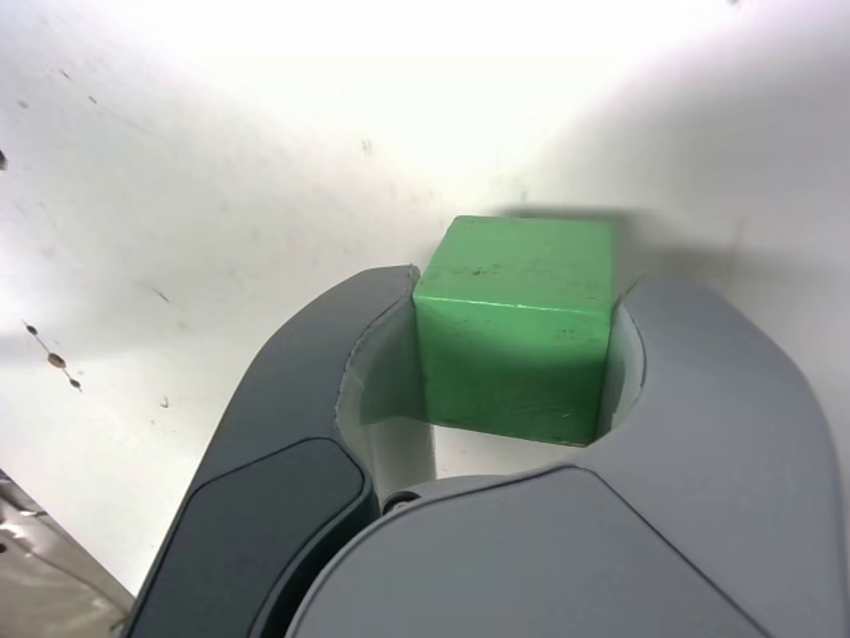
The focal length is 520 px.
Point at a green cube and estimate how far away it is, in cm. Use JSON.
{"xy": [515, 326], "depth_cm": 10.2}
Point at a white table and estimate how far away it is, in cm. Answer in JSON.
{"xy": [199, 160], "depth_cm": 18.7}
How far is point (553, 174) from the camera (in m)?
0.156
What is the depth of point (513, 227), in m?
0.127
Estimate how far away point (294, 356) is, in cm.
9.2
